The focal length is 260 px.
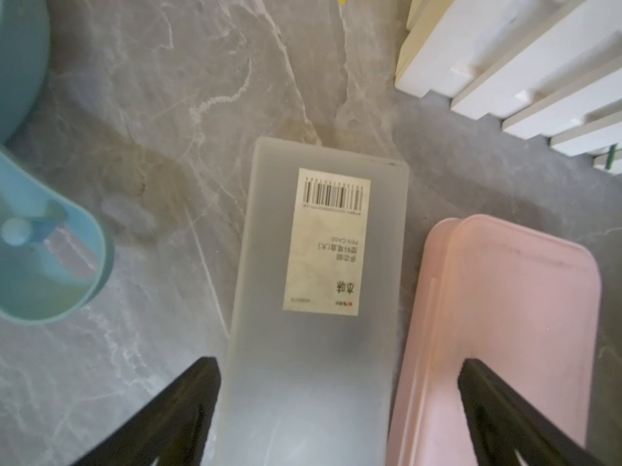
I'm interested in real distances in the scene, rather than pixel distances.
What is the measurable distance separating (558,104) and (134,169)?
208 mm

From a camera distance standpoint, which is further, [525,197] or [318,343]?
[525,197]

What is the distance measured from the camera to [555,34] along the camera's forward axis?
0.285ft

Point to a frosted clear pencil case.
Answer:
(314, 282)

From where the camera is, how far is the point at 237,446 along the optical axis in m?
0.107

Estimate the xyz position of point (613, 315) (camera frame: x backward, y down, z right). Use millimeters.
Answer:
(-151, 50, 195)

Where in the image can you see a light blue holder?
(20, 202)

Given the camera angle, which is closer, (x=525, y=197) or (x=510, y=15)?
(x=510, y=15)

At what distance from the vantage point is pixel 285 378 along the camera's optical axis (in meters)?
0.108

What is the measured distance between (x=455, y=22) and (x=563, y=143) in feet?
0.362

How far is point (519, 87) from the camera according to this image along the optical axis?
117mm

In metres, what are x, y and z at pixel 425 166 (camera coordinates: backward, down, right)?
(-0.144, -0.036, 0.066)

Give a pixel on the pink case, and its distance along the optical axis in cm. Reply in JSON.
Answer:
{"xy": [504, 323], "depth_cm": 11.3}

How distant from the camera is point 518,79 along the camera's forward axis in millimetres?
112

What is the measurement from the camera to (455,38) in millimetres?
103

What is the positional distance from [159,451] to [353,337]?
2.76 inches

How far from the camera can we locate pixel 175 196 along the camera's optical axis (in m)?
0.132

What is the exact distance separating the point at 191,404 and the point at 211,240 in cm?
6.6

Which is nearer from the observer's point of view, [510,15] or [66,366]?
[510,15]

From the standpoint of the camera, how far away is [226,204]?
0.439ft
